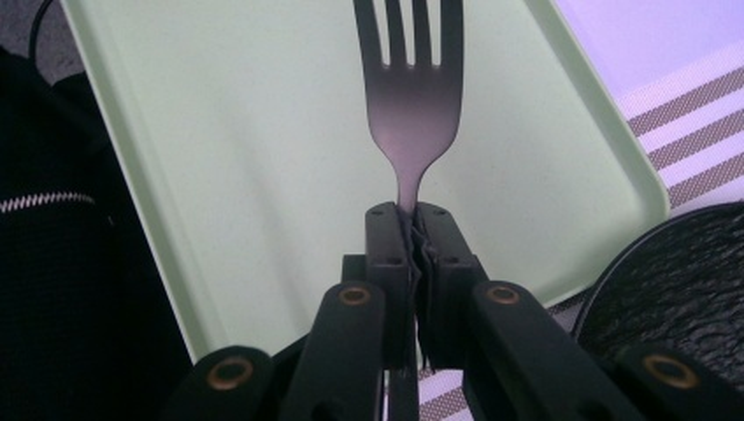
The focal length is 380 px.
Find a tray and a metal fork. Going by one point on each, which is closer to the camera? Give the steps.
Tray: at (225, 78), depth ≈ 23.4 cm
Metal fork: at (414, 92), depth ≈ 9.8 cm
Compare the depths: 9.8 < 23.4
Closer to the camera: metal fork
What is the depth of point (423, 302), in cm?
8.2
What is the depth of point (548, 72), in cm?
22.9
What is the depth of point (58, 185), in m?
0.23
